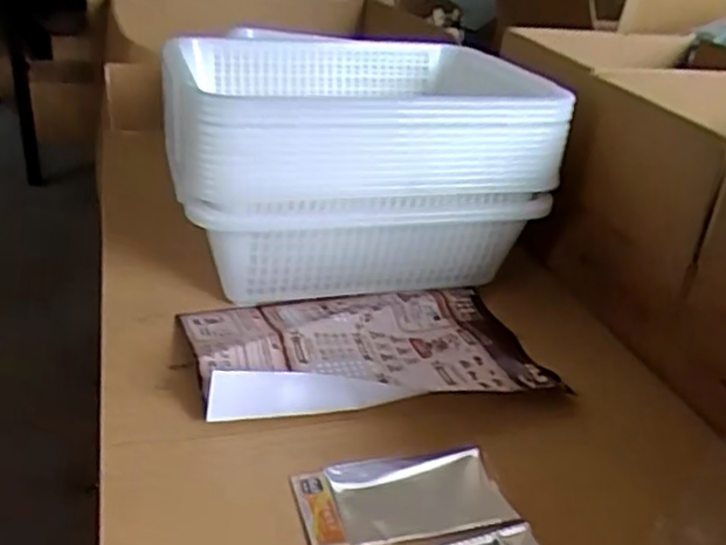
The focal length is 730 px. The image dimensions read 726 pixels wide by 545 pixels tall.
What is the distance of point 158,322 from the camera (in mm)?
665

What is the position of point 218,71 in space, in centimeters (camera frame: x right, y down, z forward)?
(-16.3, -22.5, 82.1)

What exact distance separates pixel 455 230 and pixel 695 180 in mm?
206

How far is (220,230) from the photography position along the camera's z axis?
606mm

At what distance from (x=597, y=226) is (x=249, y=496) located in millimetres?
426

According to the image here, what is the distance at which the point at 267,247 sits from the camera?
632 millimetres

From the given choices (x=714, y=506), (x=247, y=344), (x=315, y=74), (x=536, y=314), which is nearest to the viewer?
(x=714, y=506)

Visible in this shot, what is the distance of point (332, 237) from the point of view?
64.3 centimetres

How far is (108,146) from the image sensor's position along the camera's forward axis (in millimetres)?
1175

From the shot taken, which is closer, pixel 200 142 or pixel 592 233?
pixel 200 142

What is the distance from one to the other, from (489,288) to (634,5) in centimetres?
79.3

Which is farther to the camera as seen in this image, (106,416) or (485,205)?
(485,205)

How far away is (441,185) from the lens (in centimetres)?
65.8

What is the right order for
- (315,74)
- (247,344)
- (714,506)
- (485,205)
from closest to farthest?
(714,506), (247,344), (485,205), (315,74)

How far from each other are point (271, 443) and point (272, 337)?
0.348 feet

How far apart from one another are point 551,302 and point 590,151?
0.172m

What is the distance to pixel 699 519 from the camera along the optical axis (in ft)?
1.561

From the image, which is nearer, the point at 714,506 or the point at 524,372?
the point at 714,506

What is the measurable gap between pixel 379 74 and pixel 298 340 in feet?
1.265

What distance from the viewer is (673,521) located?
486mm

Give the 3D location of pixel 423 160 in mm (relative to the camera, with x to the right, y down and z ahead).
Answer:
(53, -98, 639)

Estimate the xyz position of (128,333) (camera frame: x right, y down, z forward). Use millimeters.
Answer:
(-207, 54, 642)

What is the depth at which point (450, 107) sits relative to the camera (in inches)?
23.67
